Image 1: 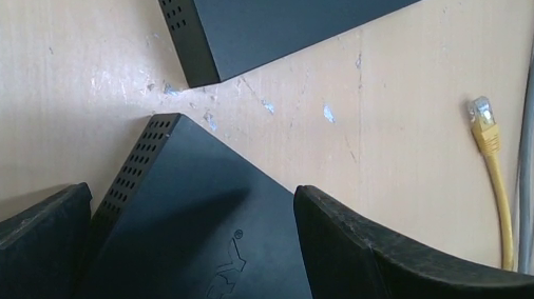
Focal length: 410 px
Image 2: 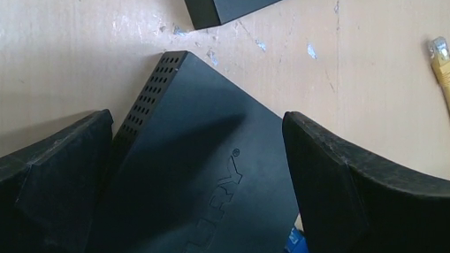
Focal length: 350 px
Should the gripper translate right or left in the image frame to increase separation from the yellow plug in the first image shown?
left
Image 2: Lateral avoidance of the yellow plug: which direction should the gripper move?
left
